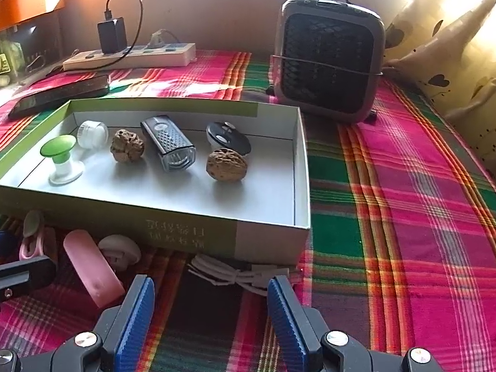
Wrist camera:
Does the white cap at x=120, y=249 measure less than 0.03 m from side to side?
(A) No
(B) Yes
B
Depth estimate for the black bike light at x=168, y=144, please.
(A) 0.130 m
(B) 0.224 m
B
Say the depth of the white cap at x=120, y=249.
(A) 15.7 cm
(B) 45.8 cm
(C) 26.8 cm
A
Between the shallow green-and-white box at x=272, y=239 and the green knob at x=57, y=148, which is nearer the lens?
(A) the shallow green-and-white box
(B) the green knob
A
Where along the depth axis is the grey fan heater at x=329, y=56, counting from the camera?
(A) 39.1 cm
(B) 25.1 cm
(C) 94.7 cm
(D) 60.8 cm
B
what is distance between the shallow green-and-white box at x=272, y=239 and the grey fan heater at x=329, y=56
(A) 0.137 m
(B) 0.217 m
B
